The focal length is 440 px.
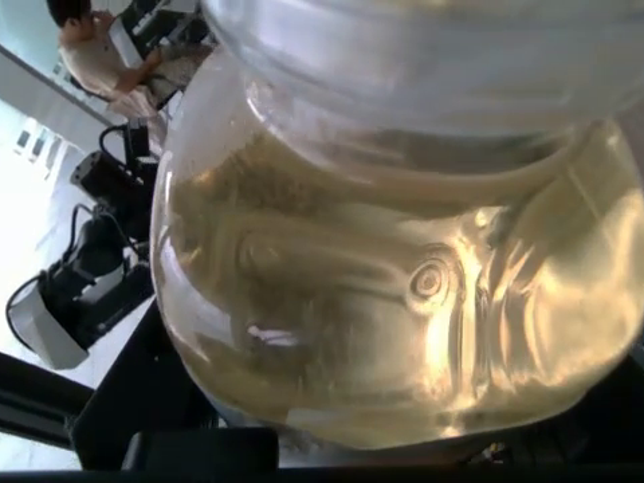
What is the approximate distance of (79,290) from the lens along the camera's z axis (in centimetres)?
66.7

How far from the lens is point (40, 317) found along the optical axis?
2.145 ft

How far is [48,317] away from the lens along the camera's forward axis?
0.667 meters

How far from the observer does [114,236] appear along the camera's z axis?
62.5 centimetres

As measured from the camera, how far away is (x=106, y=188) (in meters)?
0.577

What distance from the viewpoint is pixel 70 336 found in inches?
27.24
